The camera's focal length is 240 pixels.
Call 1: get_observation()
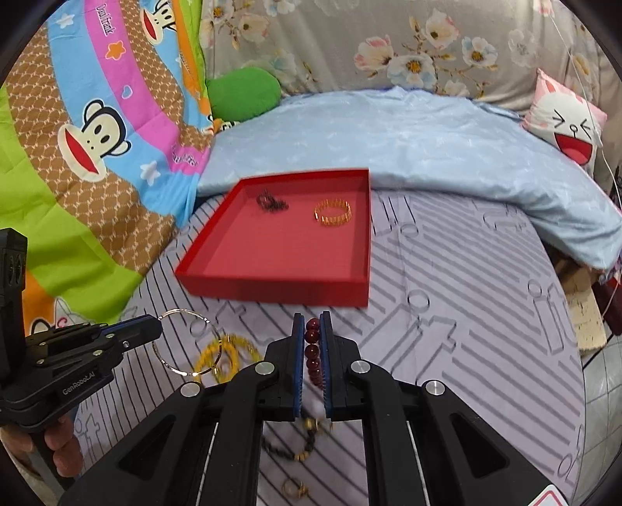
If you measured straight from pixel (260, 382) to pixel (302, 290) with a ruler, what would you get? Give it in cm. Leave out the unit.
17.8
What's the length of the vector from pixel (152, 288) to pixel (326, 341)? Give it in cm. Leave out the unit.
36.1
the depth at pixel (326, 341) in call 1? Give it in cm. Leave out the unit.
9.2
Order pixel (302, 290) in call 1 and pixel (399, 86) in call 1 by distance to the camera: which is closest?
pixel (302, 290) in call 1
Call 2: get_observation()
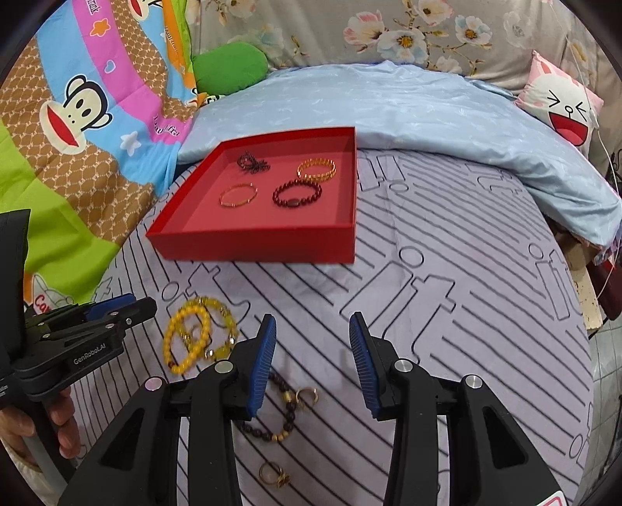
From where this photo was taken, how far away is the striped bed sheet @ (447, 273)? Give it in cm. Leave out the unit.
20.7
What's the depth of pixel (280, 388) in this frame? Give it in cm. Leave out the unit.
16.6
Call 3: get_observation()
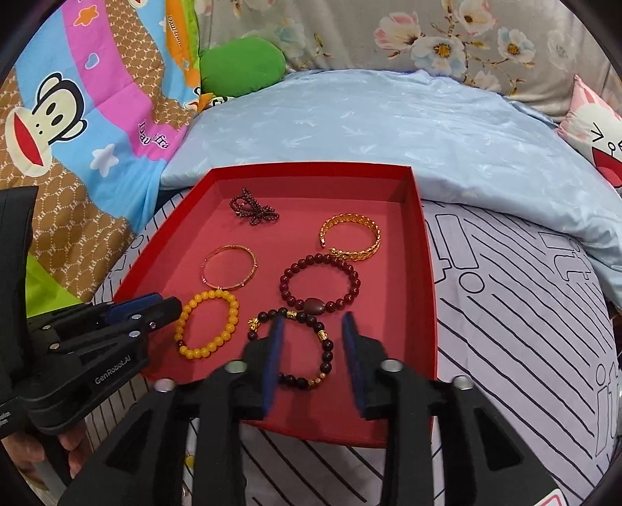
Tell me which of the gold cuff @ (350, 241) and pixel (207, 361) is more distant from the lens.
gold cuff @ (350, 241)
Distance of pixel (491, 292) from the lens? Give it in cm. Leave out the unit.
16.7
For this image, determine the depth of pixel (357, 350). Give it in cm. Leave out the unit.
8.9
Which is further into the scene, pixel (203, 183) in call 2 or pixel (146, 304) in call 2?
pixel (203, 183) in call 2
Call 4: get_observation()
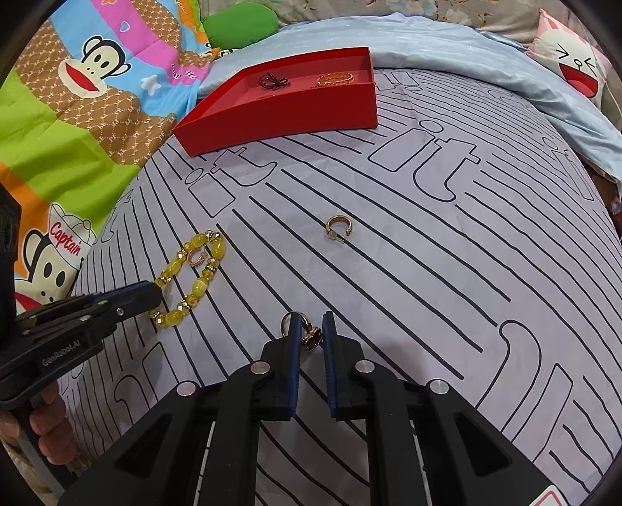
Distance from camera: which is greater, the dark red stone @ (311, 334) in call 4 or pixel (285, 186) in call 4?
pixel (285, 186) in call 4
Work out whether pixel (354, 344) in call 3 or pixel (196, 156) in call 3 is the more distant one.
pixel (196, 156) in call 3
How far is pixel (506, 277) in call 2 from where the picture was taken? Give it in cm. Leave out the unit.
18.9
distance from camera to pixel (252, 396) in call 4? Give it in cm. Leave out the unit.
6.5
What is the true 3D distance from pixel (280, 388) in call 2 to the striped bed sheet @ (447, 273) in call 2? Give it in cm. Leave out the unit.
18.2
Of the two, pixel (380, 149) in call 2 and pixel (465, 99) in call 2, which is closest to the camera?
pixel (380, 149) in call 2
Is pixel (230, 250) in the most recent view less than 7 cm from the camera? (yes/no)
No.
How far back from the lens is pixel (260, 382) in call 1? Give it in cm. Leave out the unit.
6.7
